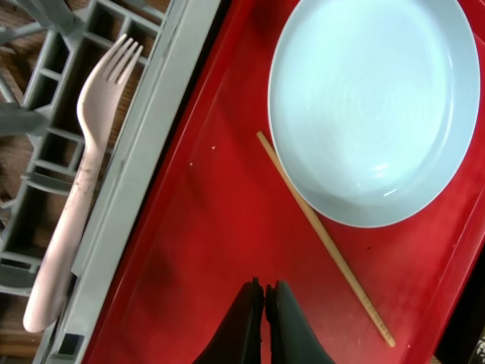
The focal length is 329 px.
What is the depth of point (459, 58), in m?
0.264
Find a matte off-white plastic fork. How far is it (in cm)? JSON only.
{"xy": [81, 192], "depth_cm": 16.3}
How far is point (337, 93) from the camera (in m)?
0.235
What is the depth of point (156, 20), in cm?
17.9
